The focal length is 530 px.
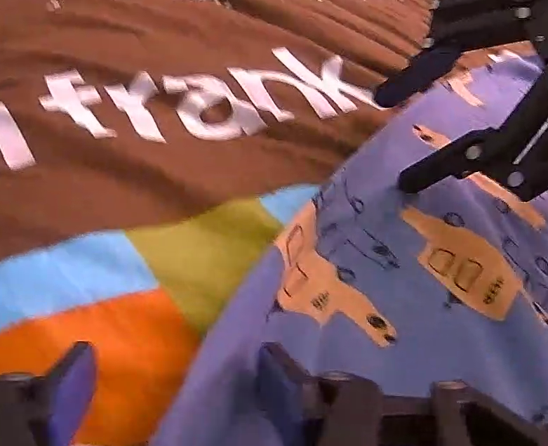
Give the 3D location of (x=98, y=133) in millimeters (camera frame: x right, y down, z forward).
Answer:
(-84, -44, 238)

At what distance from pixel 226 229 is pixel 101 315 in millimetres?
70

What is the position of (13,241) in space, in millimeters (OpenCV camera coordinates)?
(-103, 7, 189)

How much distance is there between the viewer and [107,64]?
281mm

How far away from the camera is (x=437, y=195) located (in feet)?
0.85

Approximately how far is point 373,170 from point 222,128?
82 millimetres

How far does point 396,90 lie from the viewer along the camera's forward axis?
0.28 metres

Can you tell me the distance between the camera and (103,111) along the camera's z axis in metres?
0.25

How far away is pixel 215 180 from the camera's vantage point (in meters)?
0.24

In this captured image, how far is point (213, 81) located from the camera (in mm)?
300

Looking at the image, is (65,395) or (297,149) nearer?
(65,395)

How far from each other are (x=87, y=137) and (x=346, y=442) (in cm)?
19.9

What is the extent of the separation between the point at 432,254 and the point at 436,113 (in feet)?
0.41

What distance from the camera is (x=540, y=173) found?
0.21 metres

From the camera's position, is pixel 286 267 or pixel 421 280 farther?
pixel 421 280

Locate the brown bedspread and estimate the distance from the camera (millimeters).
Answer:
(143,22), 328 millimeters

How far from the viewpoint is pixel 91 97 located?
258mm

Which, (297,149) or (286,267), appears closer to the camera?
(286,267)
